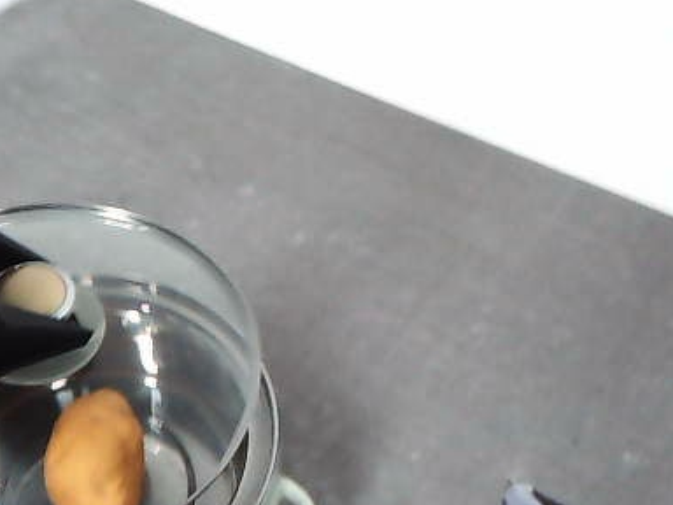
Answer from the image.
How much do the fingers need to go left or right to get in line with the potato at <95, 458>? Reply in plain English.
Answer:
The horizontal offset in the image from the tool tip to the potato at <95, 458> is 8.1 cm left.
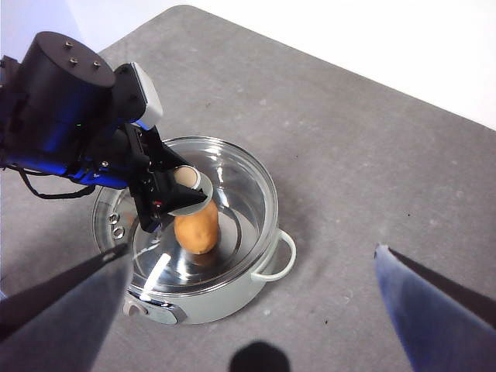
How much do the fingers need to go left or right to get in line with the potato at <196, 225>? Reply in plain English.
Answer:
The horizontal offset in the image from the tool tip to the potato at <196, 225> is 7.9 cm left.
